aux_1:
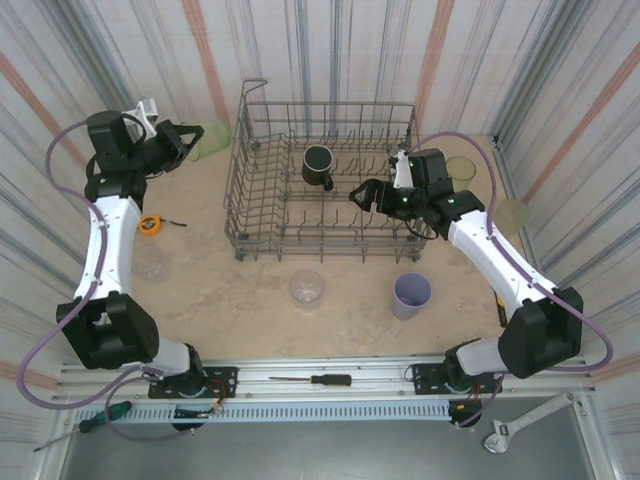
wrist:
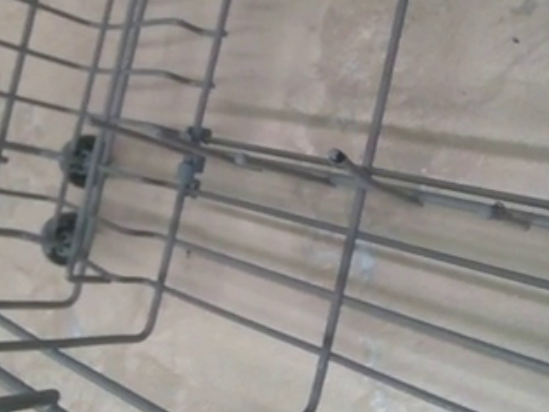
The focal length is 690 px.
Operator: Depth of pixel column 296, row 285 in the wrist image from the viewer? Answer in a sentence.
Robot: Measured from the camera, pixel column 296, row 285 in the wrist image is 36.1 cm away.
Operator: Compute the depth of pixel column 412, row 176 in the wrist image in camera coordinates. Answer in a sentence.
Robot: The camera sees pixel column 412, row 176 in the wrist image at a depth of 31.7 cm.
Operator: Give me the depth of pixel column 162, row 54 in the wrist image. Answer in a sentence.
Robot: The distance from the camera to pixel column 162, row 54 in the wrist image is 44.6 cm.
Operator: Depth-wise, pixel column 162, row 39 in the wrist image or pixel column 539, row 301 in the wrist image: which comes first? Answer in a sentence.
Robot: Between pixel column 162, row 39 in the wrist image and pixel column 539, row 301 in the wrist image, the one that comes first in depth is pixel column 539, row 301 in the wrist image.
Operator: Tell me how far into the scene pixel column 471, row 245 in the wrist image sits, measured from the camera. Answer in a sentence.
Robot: The distance from the camera to pixel column 471, row 245 in the wrist image comes out to 30.8 cm.
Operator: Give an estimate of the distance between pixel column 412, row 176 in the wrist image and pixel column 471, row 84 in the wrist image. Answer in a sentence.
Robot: The direct distance between pixel column 412, row 176 in the wrist image and pixel column 471, row 84 in the wrist image works out to 5.1 cm.
